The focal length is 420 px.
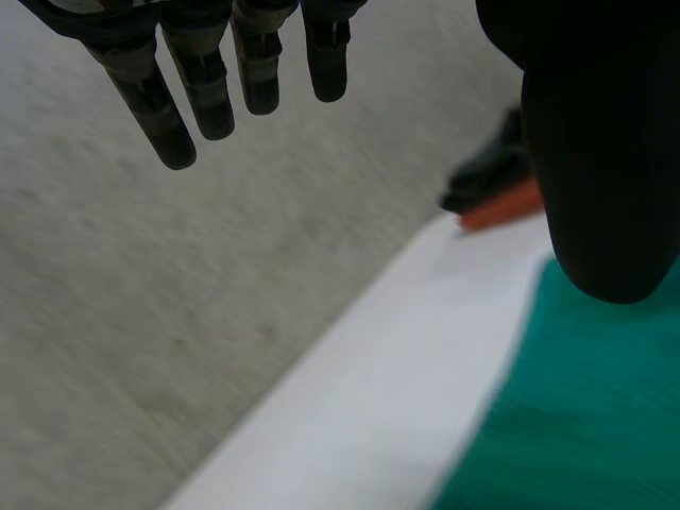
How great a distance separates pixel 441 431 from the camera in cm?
29.9

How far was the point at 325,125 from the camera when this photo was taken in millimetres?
839

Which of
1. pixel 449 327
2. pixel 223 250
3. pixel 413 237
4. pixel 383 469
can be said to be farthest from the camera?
pixel 413 237

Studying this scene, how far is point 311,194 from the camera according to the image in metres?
0.78

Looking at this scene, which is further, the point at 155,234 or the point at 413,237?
the point at 413,237

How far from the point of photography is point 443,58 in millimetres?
1126

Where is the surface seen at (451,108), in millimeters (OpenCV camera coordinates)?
(286, -391, 1083)

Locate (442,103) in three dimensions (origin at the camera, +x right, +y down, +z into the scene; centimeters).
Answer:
(26.1, -39.9, 106.9)

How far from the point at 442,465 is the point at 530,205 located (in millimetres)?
365

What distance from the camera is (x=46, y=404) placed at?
49.2 centimetres

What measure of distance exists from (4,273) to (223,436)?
0.35m

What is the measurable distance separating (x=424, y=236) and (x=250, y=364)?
1.393 ft

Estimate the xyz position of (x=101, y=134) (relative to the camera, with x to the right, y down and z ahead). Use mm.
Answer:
(-350, -182, 604)

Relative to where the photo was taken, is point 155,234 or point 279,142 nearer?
point 155,234

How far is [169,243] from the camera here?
24.25 inches

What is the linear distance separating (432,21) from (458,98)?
0.767ft

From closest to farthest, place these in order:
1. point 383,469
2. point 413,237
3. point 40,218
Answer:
point 383,469, point 40,218, point 413,237

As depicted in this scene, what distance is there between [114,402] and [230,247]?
10.58 inches

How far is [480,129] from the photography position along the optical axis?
3.728 ft

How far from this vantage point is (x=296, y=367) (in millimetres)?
662

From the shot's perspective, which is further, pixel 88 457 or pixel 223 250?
pixel 223 250

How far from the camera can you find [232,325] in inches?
25.02

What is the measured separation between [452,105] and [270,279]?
720 millimetres
